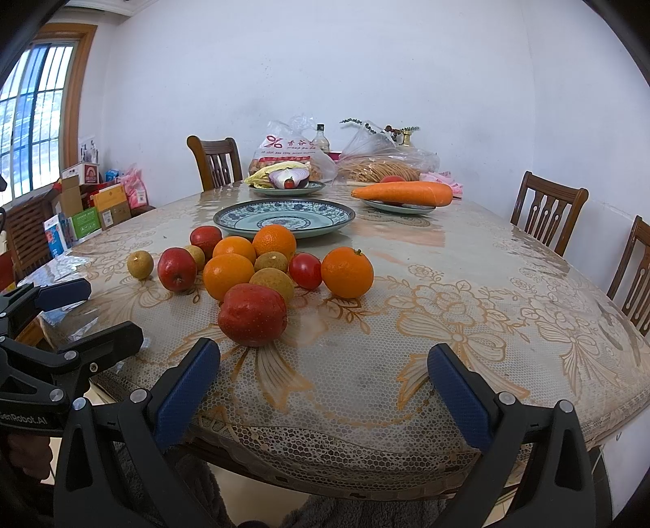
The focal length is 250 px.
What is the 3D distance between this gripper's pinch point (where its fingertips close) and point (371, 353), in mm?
24

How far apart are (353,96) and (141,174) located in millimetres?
1549

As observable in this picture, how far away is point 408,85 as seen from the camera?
3.283 ft

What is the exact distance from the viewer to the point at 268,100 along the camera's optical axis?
1.12 meters

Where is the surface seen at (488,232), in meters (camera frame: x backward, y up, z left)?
(-0.363, 0.071, -0.282)

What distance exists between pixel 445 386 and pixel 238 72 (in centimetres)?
164.5

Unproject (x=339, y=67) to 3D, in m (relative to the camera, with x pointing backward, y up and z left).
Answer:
(-1.001, 1.100, -0.071)

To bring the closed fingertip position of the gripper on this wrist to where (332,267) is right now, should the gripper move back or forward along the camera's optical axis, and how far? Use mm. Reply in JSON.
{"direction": "forward", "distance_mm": 28}

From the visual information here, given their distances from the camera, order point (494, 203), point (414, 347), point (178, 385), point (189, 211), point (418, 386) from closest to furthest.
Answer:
point (178, 385)
point (418, 386)
point (414, 347)
point (189, 211)
point (494, 203)

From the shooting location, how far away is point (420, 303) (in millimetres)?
166

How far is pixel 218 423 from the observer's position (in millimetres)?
80

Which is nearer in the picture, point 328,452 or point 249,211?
point 328,452

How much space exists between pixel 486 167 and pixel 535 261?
1.23 m

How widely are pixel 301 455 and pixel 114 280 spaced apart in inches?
8.56

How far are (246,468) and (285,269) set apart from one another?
0.418 ft

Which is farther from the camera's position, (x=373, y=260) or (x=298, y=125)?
(x=298, y=125)

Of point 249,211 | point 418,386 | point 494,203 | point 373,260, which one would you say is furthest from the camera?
point 494,203

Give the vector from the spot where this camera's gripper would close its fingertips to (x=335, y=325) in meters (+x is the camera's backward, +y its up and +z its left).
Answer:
(-0.014, 0.006, -0.005)

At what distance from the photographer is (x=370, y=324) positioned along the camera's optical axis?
0.474 ft

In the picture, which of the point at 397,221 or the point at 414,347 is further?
the point at 397,221

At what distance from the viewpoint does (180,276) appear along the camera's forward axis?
0.15m

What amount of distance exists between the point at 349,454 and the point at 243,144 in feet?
4.98

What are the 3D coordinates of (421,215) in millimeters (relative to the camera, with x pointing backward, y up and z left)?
(-412, 101, -170)

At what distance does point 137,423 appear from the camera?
0.149ft

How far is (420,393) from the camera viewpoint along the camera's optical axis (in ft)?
0.32

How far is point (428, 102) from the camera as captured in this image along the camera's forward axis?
1031 millimetres

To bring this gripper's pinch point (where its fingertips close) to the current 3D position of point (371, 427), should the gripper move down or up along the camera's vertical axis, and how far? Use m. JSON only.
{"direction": "down", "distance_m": 0.025}
